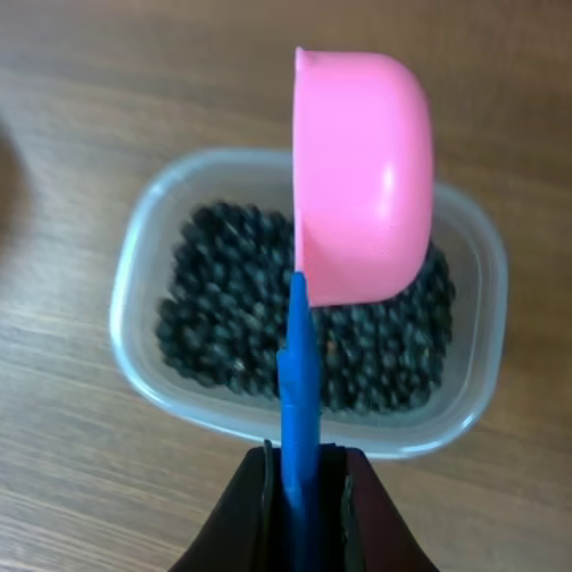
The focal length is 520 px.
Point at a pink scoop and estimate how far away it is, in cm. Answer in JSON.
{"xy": [363, 121], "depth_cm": 12.7}
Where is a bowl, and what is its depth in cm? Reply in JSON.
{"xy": [235, 175], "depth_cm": 23.0}
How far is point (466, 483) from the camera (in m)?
0.266
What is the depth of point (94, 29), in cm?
31.9
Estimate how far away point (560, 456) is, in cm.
26.8
